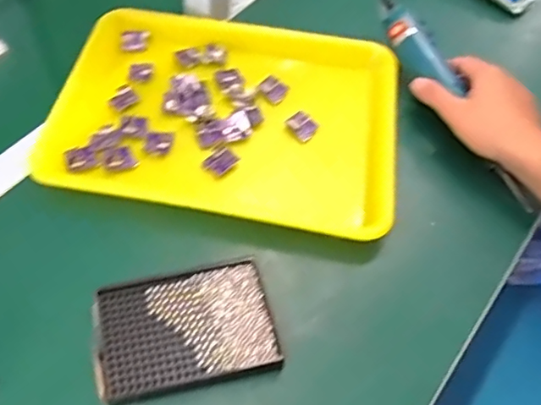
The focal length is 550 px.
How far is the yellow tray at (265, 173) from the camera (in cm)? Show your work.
Opposite edges: (42, 124), (396, 187)
True size ≈ 36.5 cm
Apparent size = sqrt((396 - 42)^2 + (187 - 124)^2) = 360 px
Depth = focal length * true size / apparent size = 550 * 36.5 / 360 = 55.8 cm
